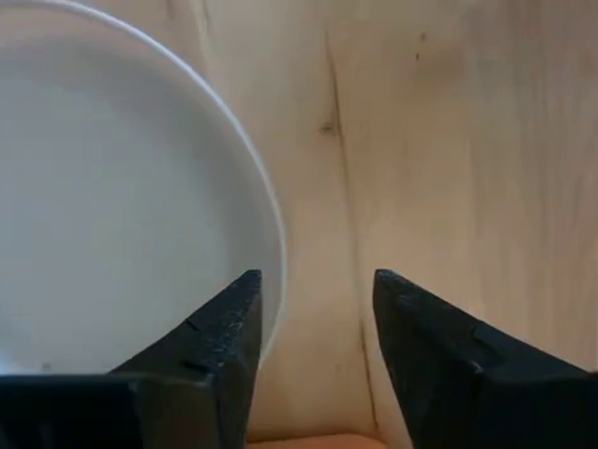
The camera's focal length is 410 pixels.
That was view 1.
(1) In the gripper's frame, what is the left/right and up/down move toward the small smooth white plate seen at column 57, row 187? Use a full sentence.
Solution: Move 4.4 inches left and 0.4 inches up to align with the small smooth white plate seen at column 57, row 187.
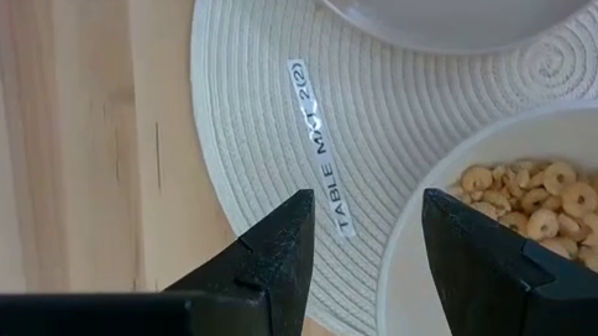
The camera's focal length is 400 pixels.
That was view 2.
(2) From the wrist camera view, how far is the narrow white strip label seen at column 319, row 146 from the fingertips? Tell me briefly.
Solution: 4.2 inches away.
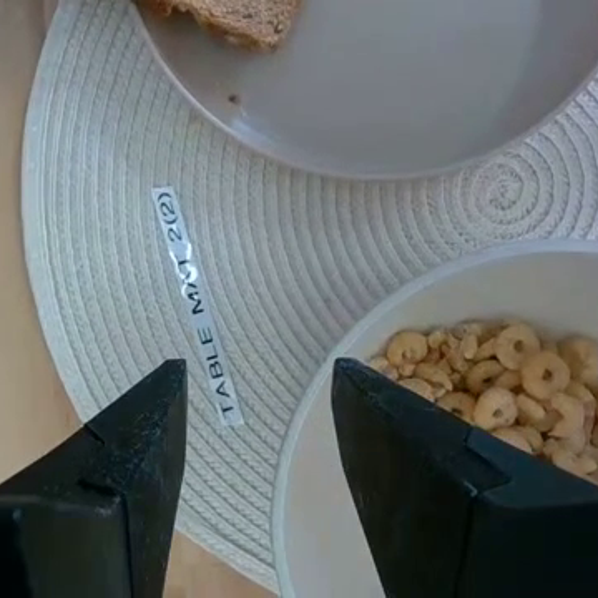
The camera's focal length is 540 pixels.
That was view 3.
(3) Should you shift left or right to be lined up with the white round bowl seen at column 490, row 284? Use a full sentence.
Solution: It's right for the white round bowl seen at column 490, row 284.
